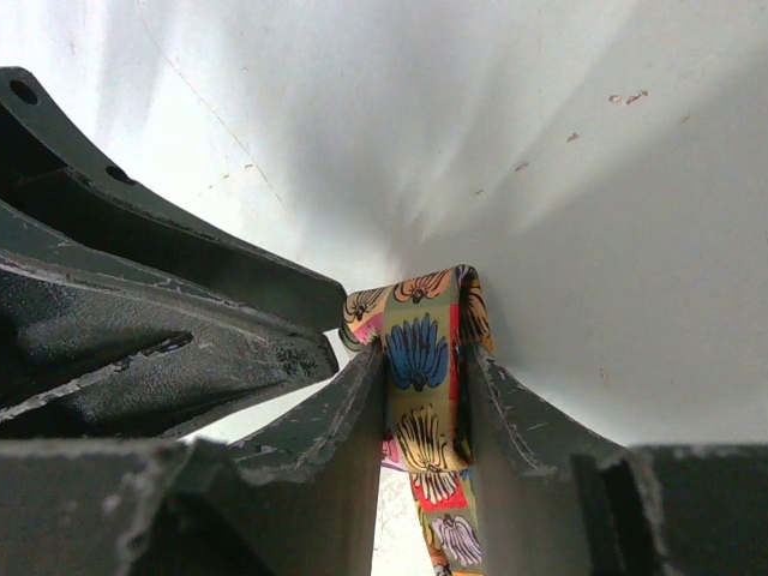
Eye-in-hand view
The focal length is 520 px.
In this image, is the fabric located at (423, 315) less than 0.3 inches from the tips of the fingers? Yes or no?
No
